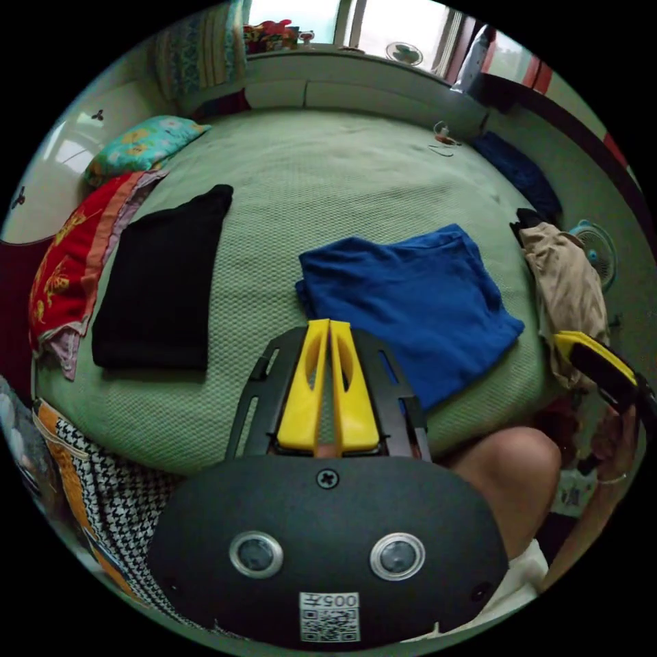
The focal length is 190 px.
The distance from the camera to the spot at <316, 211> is 29 cm.
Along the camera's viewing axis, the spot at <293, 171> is 33 cm out.
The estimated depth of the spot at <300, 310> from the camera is 24 cm.
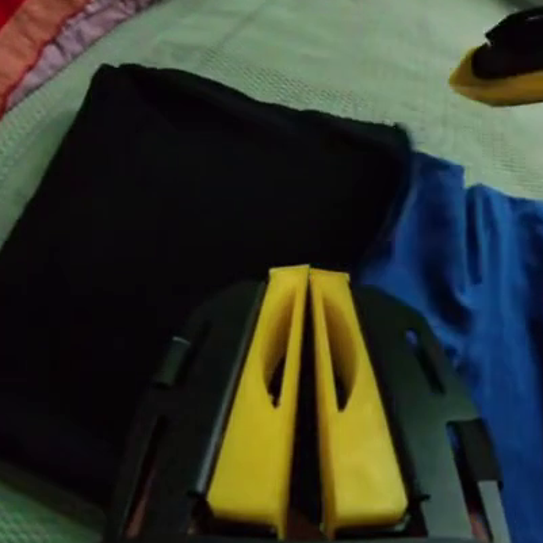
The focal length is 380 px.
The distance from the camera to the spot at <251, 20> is 43 cm.
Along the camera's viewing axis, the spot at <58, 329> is 20 cm out.
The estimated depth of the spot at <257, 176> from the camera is 27 cm.
